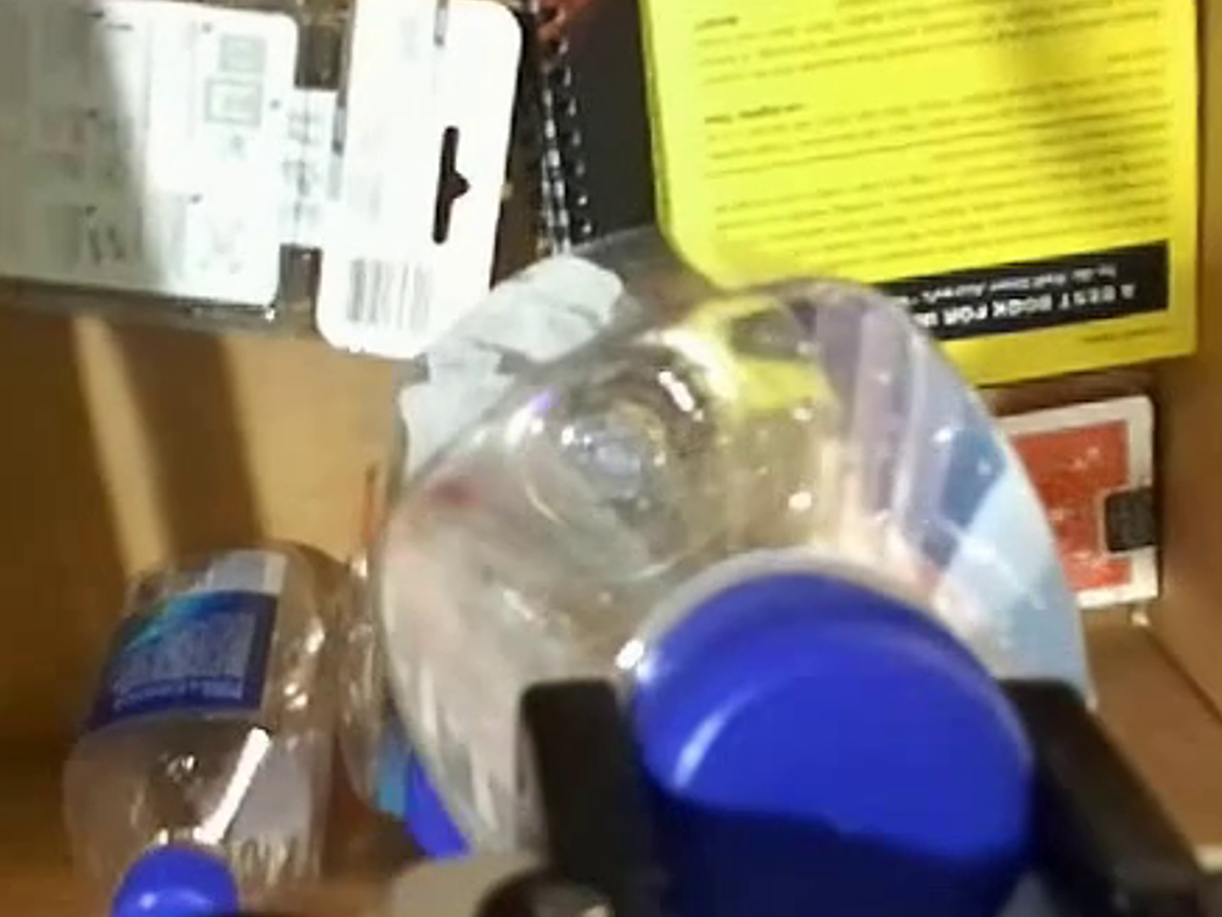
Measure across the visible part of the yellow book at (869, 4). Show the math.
Actual size ≈ 14.1 cm
Opposite edges: (641, 6), (1192, 2)
Size in the image = √((1192 − 641)² + (6 − 2)²) = 551 px
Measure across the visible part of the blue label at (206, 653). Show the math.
Actual size ≈ 4.5 cm
Opposite edges: (108, 664), (270, 646)
Size in the image = √((270 − 108)² + (664 − 646)²) = 163 px
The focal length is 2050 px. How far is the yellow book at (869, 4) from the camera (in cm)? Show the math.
Distance = focal length × actual size / size in the image = 2050 × 14.1 / 551 = 52.5 cm
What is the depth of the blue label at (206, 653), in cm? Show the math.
Distance = focal length × actual size / size in the image = 2050 × 4.5 / 163 = 56.6 cm
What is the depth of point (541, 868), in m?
0.14
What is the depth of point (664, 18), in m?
0.53
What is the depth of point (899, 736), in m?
0.15
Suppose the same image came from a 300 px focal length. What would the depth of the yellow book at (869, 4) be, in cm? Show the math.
Distance = focal length × actual size / size in the image = 300 × 14.1 / 551 = 7.7 cm
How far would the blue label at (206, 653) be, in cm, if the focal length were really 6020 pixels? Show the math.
Distance = focal length × actual size / size in the image = 6020 × 4.5 / 163 = 166.2 cm
